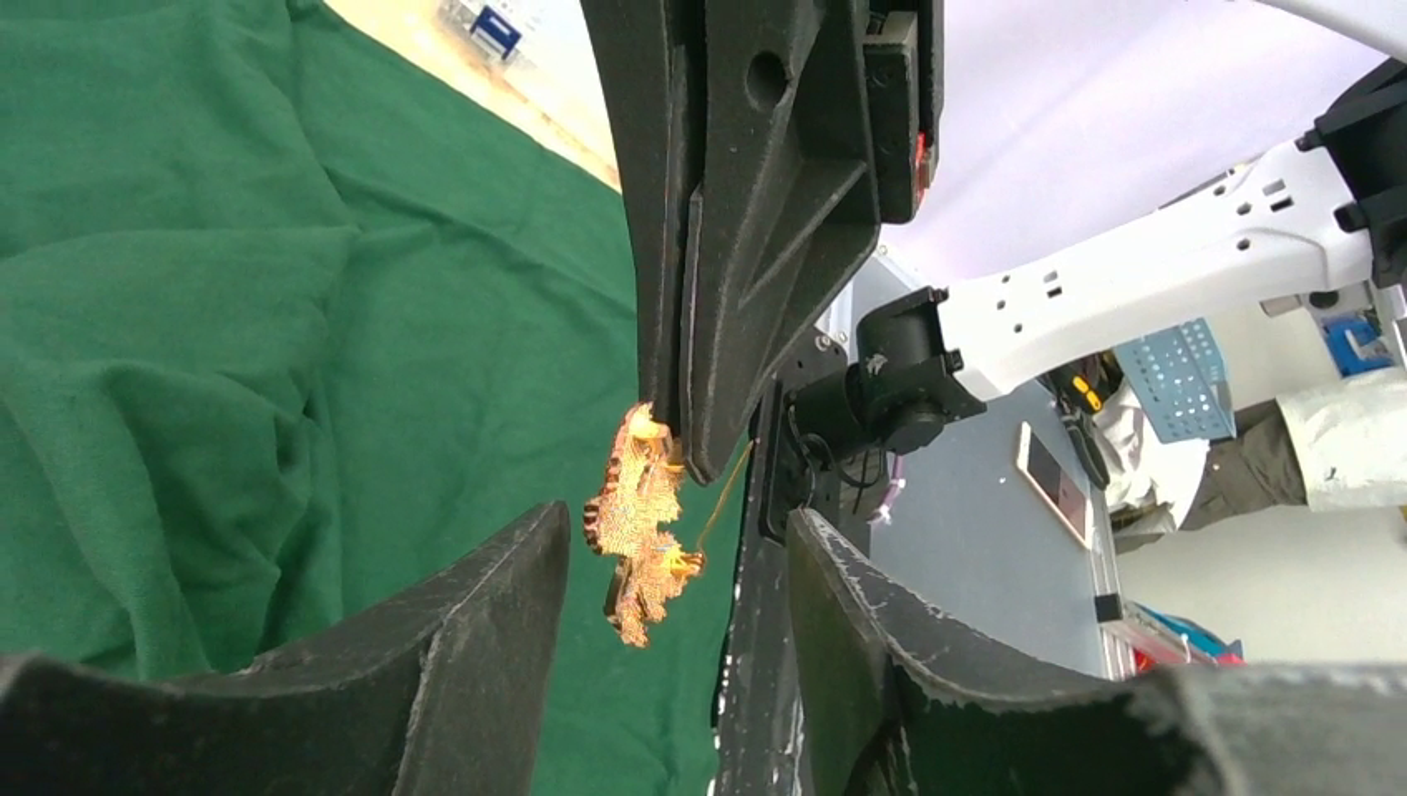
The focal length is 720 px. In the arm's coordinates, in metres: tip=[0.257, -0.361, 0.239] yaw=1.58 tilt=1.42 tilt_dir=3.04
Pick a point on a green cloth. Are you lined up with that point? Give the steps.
Green cloth: pixel (319, 277)
Where the gripper would land if it went straight down: (677, 519)
Offset right in the picture ≈ -0.070 m
Offset up in the picture ≈ 0.127 m
Picture right, in the arm's axes = (cos(yaw), sin(yaw)) = (cos(1.58), sin(1.58)) = (-0.009, 1.000)
Picture up, in the arm's axes = (-sin(yaw), cos(yaw)) = (-1.000, -0.009)
Move = offset right × picture right + offset up × picture up = -0.070 × (-0.009, 1.000) + 0.127 × (-1.000, -0.009) = (-0.126, -0.071) m
Target = tip + move = (0.257, -0.361) + (-0.126, -0.071) = (0.131, -0.432) m
Distance to move = √((-0.126)² + (-0.071)²) = 0.145 m
Lined up (within 0.02 m)? 0.145 ≥ 0.02, so no
